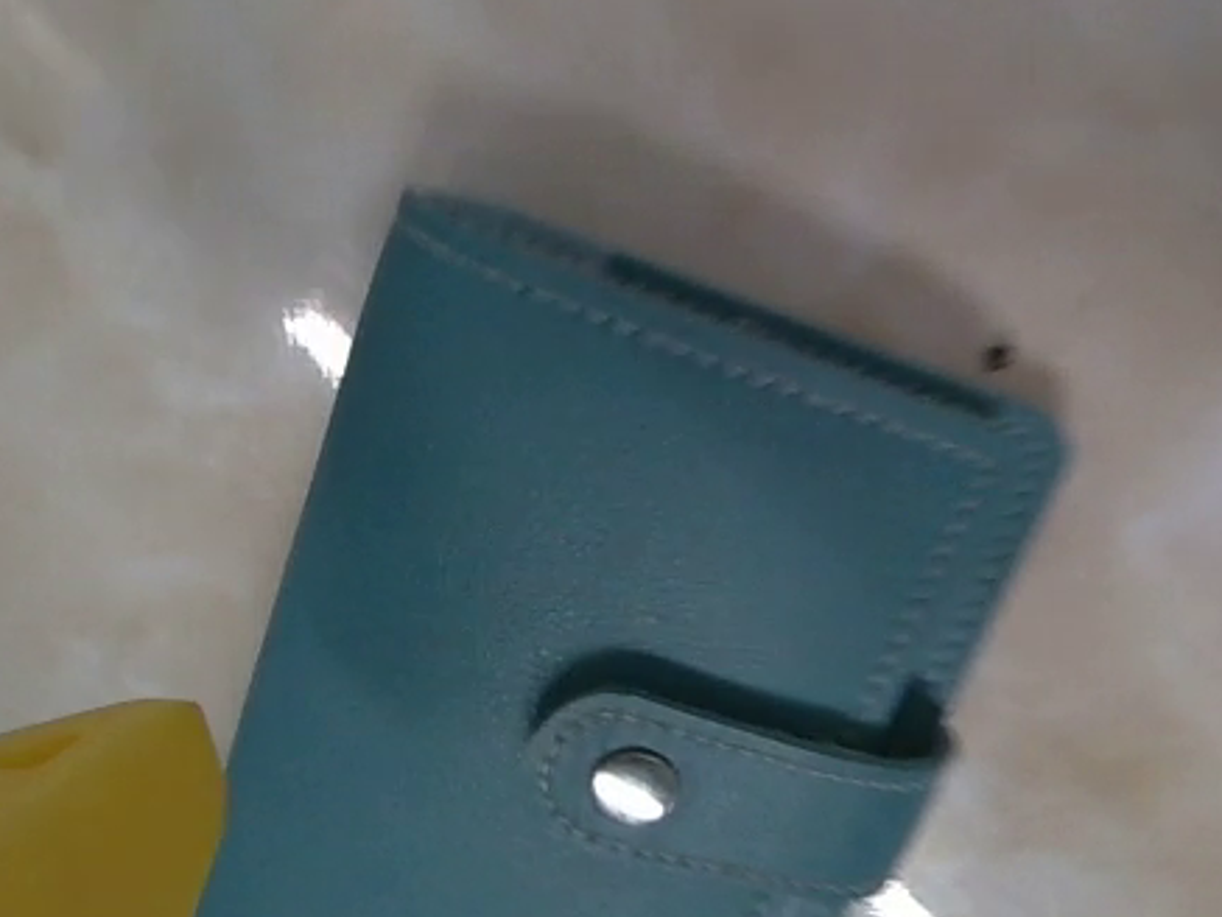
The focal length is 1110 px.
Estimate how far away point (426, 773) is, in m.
0.130
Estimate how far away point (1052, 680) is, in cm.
14.4
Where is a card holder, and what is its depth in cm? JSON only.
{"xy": [652, 557], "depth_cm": 12.2}
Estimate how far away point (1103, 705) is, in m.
0.145
